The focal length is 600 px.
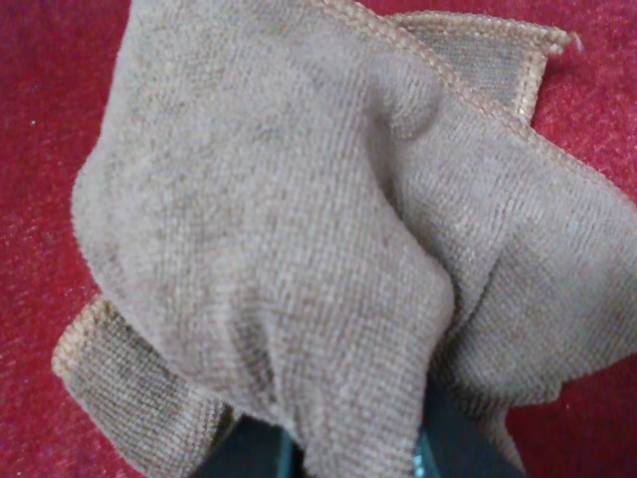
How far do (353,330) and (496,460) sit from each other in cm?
2.6

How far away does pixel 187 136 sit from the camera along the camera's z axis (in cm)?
10.2

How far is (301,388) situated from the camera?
0.09 metres

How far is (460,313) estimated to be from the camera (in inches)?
4.58

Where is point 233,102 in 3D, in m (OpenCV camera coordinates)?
(-0.016, -0.024, 0.105)

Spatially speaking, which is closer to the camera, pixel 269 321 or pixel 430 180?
pixel 269 321

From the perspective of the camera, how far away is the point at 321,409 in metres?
0.09

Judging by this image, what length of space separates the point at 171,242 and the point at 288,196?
2.0 centimetres

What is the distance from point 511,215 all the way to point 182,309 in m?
0.07

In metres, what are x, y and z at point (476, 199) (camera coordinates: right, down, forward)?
(0.031, -0.008, 0.122)

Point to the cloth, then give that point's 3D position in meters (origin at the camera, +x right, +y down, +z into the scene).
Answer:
(300, 229), at (-0.004, -0.002, 0.091)

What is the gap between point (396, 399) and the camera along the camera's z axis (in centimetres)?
8.8

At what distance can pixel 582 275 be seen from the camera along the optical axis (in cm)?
12.2

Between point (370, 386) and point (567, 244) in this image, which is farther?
point (567, 244)

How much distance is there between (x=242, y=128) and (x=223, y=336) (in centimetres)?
3.5

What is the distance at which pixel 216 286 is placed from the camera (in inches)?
3.54

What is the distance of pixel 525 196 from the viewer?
0.12m
